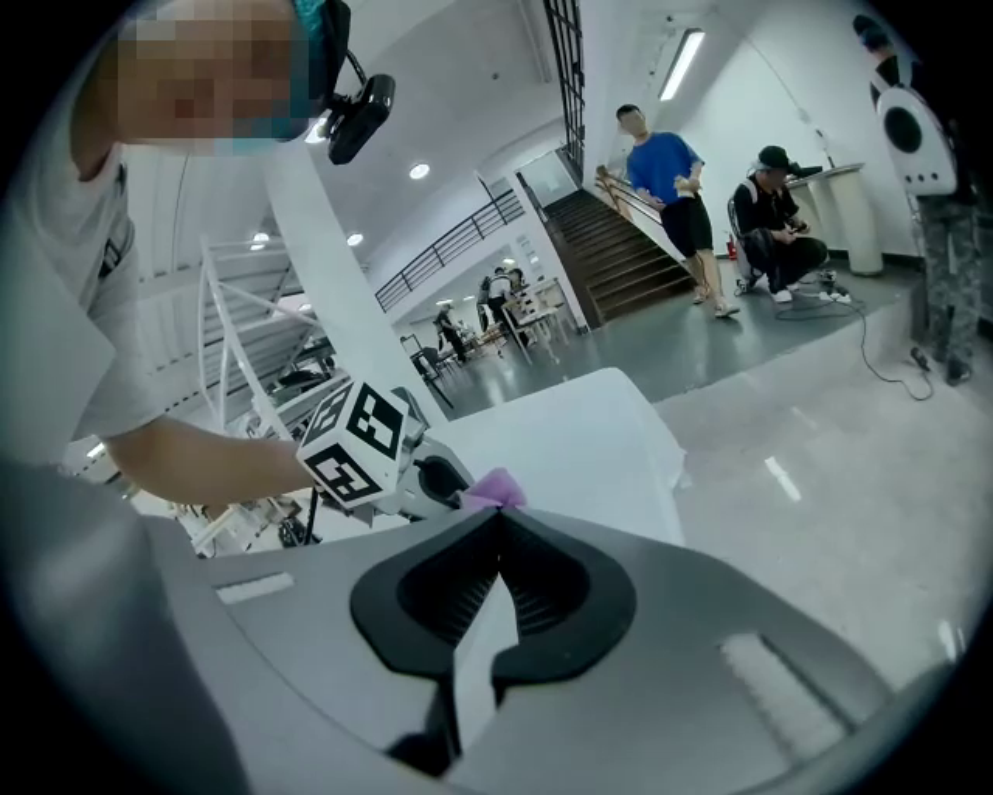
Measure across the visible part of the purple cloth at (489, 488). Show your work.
True size ~ 5.7 cm
Edge pixels: (467, 489), (518, 487)
Size in pixels = sqrt((518 - 467)**2 + (489 - 487)**2) = 51 px
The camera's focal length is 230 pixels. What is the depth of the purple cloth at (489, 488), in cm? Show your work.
Distance = focal length * true size / size in pixels = 230 * 5.7 / 51 = 25.7 cm
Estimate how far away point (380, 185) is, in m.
4.26
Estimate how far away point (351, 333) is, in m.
1.03
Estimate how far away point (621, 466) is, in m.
0.25
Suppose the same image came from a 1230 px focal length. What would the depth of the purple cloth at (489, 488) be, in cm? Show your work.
Distance = focal length * true size / size in pixels = 1230 * 5.7 / 51 = 137.5 cm
